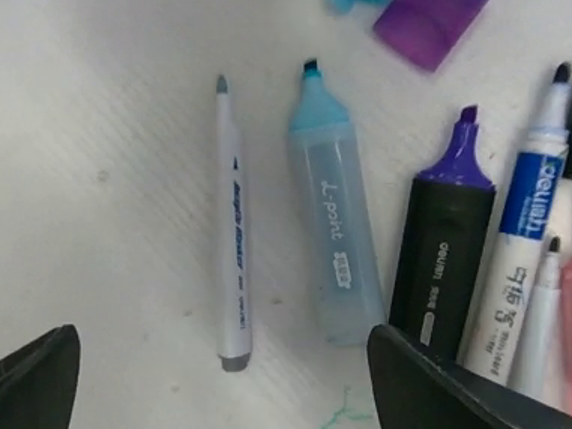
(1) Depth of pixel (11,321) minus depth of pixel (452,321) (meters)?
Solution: About 0.040 m
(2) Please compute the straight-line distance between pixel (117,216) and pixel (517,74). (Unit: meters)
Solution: About 0.157 m
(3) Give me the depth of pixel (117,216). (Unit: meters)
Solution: About 0.235 m
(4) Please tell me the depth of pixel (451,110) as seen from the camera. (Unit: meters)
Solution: About 0.217 m
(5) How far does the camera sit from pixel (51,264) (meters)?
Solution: About 0.240 m
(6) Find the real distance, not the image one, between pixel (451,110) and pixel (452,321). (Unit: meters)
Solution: About 0.074 m
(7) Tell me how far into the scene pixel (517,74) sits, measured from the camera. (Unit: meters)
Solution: About 0.214 m
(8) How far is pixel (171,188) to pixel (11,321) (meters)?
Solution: About 0.094 m
